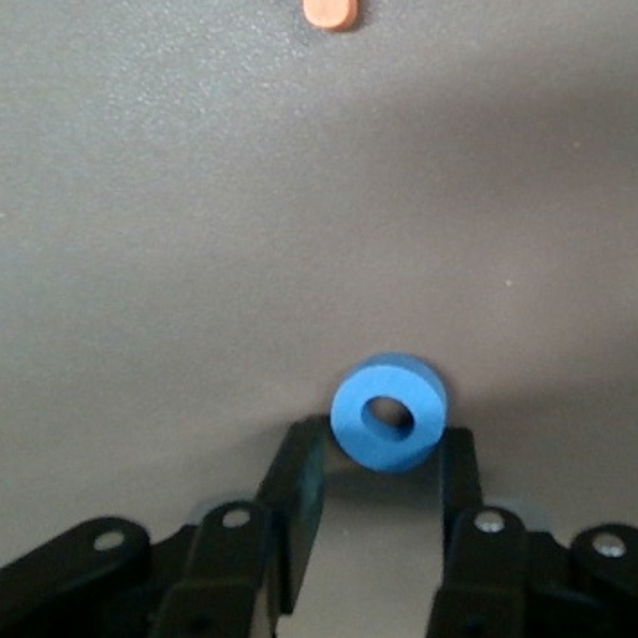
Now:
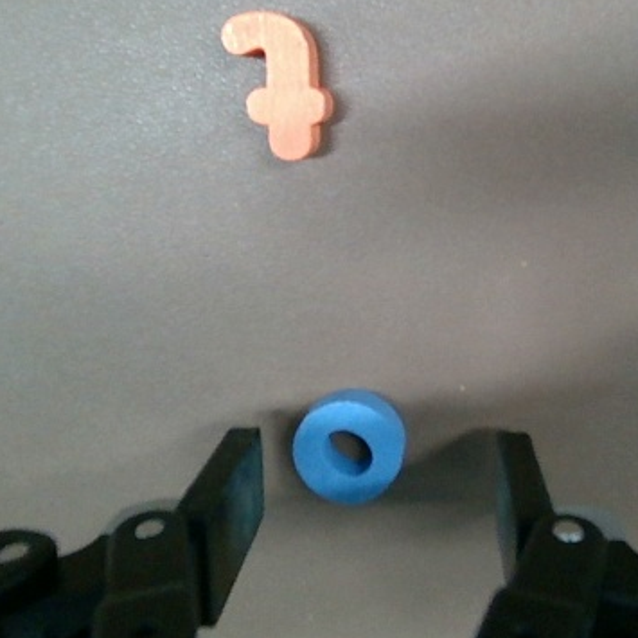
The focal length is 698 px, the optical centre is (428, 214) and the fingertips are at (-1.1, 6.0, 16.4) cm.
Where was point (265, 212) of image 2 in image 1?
[299, 94]
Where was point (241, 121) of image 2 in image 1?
out of view
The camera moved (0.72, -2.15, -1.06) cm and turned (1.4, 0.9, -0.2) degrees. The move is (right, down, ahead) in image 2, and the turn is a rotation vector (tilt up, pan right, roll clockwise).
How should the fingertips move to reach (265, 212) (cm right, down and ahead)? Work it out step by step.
Match in image 1: (299, 94)
Lens distortion: small
Corrected for the turn = (299, 94) rotated by (-1.4, -0.9, 0.2) degrees = (289, 111)
Parallax in y = 111 - 212 = -101 px
Pixels from centre = 111 - 214 = -103 px
Depth = (focal length · move down - pixels from centre · move ahead) / parallax = (698 · (-2.15) - (-103) · (-1.06)) / (-101) = (-1500.7 - 109.18) / (-101) = -1609.88 / (-101) = 15.9 cm
Right of the camera = (x - centre x) · depth / focal length = (265 - 428) · 15.9 / 698 = -3.7 cm
Down from the camera = (y - centre y) · depth / focal length = (212 - 214) · 15.9 / 698 = 0.0 cm
Offset = (right, down, depth) - fingertips = (-3.7, 0.0, 15.9) - (-1.1, 6.0, 16.4) = (-2.6, -6.0, -0.5) cm
Between the fingers? no
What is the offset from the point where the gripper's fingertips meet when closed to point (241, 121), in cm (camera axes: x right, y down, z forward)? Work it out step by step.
Match in image 1: out of view, so can't triangulate
Depth ≈ 15.2 cm
Right of the camera = (x - centre x) · depth / focal length = (241 - 428) · 15.2 / 698 = -4.1 cm
Down from the camera = (y - centre y) · depth / focal length = (121 - 214) · 15.2 / 698 = -2.0 cm
Offset = (right, down, depth) - fingertips = (-4.1, -2.0, 15.2) - (-1.1, 6.0, 16.4) = (-3.0, -8.0, -1.2) cm
Between the fingers? no
